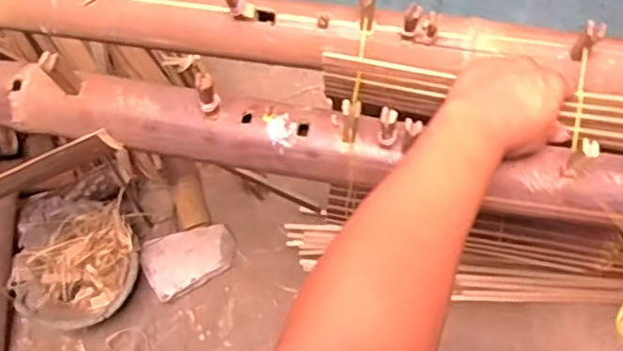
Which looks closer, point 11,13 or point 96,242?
point 11,13

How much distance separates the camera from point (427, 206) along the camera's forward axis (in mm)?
410

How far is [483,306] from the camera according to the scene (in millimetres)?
1374

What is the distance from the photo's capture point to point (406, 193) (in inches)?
16.05

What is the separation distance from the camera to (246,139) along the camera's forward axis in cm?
60.9

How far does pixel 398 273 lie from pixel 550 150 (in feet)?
0.948

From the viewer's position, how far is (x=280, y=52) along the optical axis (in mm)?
640

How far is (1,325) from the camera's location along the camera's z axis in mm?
1422

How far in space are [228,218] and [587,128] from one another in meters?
1.045

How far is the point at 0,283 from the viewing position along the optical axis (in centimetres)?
134.4

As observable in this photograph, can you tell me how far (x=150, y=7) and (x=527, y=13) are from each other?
733 millimetres

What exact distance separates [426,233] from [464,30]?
0.943 feet

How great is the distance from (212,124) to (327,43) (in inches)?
5.31

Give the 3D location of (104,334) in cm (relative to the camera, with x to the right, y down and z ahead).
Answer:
(-45.8, 35.2, 145.7)

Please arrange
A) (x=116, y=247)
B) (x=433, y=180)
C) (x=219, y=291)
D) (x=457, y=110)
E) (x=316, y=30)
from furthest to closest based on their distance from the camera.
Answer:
(x=219, y=291)
(x=116, y=247)
(x=316, y=30)
(x=457, y=110)
(x=433, y=180)

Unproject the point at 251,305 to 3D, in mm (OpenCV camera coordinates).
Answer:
(-133, 289, 1459)

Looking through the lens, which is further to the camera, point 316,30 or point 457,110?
point 316,30

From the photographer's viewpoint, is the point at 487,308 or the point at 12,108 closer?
the point at 12,108

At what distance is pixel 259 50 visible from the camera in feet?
2.111

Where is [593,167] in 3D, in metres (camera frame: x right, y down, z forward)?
(0.247, -0.007, 0.568)

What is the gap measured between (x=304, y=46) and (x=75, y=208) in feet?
2.905

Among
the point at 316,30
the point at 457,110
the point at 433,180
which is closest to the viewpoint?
the point at 433,180

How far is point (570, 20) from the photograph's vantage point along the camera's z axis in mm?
1113
